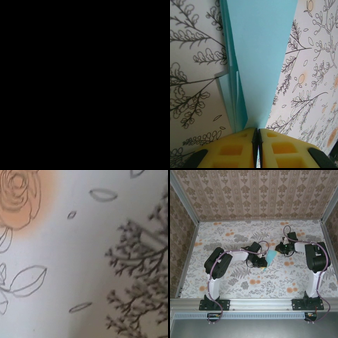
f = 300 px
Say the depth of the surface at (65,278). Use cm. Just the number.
8.8
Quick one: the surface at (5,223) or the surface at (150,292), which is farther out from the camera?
surface at (5,223)
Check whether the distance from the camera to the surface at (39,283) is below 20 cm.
yes
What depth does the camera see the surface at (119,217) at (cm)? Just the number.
7.4
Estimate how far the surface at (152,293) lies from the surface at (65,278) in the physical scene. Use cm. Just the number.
2.7
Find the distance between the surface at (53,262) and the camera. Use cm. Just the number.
9.0
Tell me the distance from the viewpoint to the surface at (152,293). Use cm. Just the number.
7.2
